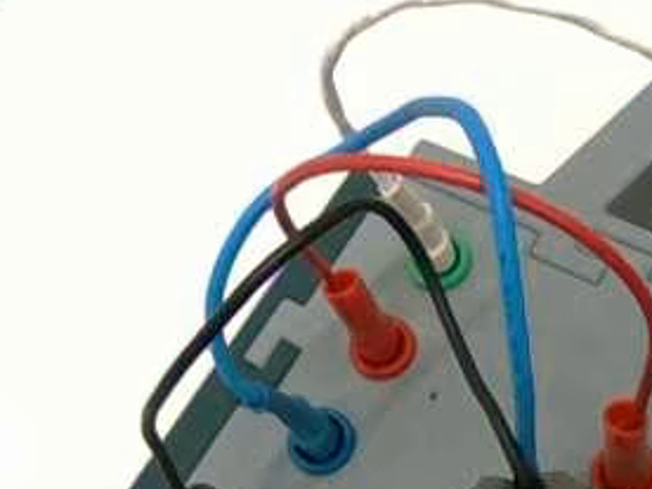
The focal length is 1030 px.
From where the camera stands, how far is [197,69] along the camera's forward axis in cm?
38.6

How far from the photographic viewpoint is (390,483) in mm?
196

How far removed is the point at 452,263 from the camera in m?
0.212

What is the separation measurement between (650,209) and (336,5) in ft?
0.631

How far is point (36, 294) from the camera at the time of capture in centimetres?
35.5

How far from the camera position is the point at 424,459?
0.645 feet

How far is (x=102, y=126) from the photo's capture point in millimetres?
385

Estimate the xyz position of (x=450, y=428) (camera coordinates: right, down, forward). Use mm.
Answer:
(25, 36, 198)

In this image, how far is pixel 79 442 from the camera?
0.322 metres

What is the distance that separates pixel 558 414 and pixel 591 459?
13 millimetres

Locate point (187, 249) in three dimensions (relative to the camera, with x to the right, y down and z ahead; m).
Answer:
(-0.044, 0.002, 0.347)

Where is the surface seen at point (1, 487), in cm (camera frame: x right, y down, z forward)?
(-9.8, 7.5, 32.1)

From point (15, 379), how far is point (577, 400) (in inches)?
8.21

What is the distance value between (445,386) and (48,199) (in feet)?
0.701

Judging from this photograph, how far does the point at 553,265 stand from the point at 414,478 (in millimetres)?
53

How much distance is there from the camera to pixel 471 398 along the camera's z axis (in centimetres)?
20.0

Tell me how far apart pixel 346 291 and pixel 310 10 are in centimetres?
22.1

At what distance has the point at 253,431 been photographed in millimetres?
210
